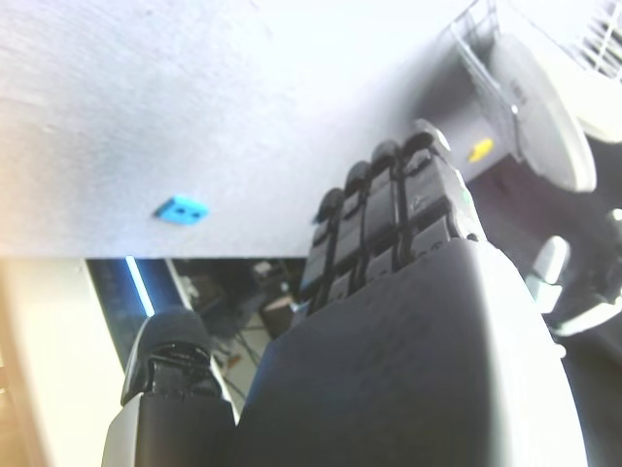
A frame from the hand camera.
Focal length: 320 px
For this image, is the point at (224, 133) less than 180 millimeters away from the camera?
nope
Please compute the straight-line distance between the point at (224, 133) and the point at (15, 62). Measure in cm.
~13.1 centimeters
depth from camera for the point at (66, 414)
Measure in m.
Roughly 0.418 meters.
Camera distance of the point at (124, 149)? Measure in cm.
Roughly 22.4 centimeters from the viewpoint.
